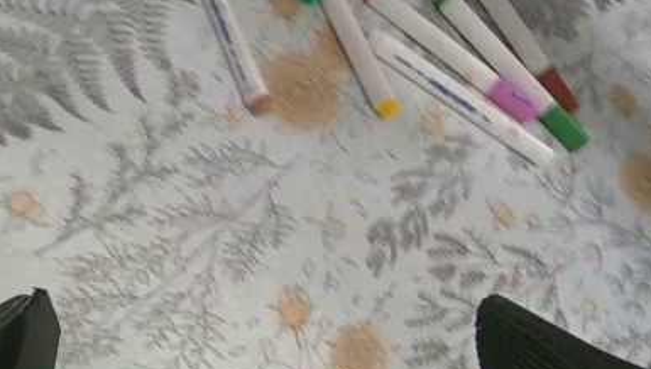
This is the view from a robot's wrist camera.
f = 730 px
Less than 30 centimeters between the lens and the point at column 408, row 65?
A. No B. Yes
A
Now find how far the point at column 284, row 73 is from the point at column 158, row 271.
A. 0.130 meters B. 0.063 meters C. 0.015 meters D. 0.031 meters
A
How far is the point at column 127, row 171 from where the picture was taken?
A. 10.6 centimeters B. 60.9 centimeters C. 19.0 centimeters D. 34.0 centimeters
D
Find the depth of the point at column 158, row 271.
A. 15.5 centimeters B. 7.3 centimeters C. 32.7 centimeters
C
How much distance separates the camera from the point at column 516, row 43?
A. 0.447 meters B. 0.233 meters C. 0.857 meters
A
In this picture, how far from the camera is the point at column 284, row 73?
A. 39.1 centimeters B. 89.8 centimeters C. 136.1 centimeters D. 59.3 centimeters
A
